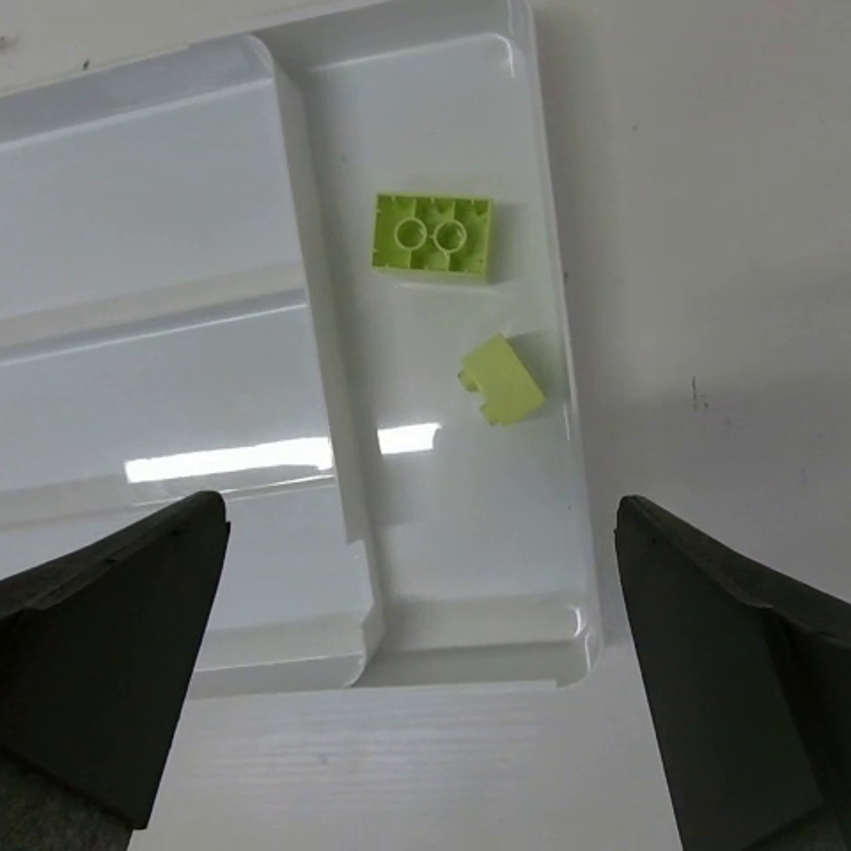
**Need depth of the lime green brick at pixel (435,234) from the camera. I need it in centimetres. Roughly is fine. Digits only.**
28

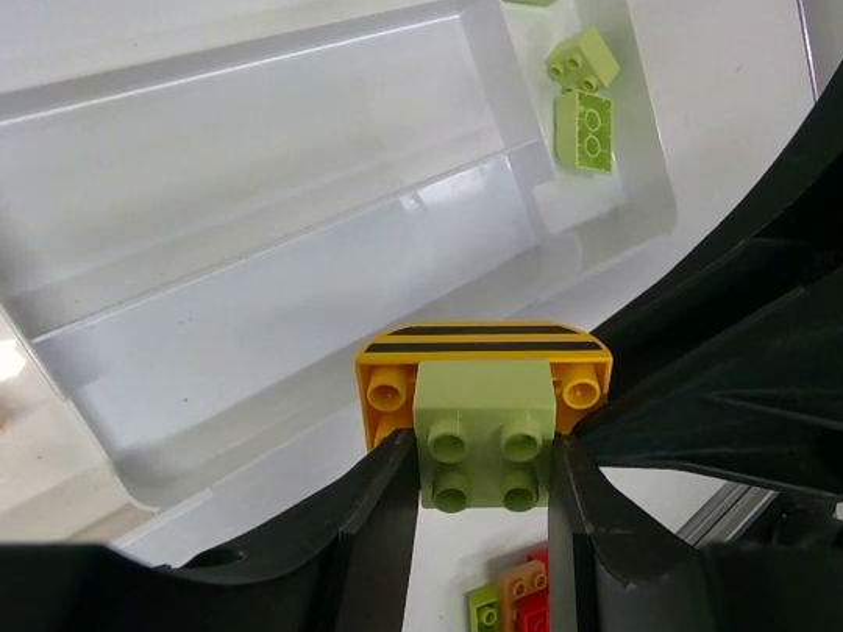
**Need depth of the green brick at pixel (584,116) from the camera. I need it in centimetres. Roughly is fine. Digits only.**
38

